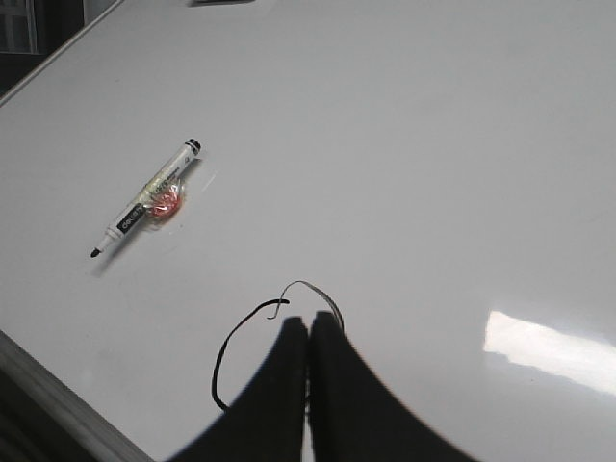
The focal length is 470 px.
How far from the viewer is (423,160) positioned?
373 mm

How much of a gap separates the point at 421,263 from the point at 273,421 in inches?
10.36

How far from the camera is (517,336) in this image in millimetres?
277

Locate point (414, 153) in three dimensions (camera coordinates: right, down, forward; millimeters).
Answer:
(82, -54, 379)

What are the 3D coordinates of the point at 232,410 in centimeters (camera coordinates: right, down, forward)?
(-1.2, 3.0, 7.4)

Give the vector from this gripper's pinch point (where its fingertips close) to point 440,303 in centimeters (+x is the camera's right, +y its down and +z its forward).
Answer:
(8.1, 2.1, 18.4)

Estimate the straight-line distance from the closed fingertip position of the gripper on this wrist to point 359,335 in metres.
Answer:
0.195

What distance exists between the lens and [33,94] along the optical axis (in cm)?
63.8

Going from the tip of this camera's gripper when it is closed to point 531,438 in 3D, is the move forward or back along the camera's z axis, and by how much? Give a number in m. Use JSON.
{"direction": "forward", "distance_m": 0.129}

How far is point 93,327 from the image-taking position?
0.374 meters

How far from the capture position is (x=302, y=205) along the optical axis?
0.384 metres

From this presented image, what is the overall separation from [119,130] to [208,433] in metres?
0.516

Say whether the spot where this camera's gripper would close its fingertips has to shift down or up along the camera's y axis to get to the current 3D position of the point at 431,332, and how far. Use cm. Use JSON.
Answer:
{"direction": "down", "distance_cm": 3.7}

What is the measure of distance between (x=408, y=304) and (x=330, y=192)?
4.66 inches

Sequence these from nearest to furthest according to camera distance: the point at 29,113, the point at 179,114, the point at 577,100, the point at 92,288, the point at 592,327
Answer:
the point at 592,327
the point at 577,100
the point at 92,288
the point at 179,114
the point at 29,113

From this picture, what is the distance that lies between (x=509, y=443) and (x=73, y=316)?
13.02 inches

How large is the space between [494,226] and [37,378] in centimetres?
35.1

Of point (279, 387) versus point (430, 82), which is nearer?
point (279, 387)

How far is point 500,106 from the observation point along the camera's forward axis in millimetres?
380

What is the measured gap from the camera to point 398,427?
0.068 m

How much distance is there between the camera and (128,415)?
1.046ft

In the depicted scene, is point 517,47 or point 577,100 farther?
point 517,47

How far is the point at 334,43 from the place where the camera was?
50.0cm

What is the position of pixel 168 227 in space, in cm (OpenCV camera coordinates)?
(-12.6, 0.6, 41.5)

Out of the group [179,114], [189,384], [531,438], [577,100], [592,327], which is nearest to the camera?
[531,438]

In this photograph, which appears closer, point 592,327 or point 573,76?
point 592,327

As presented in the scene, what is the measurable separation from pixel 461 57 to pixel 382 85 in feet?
0.240
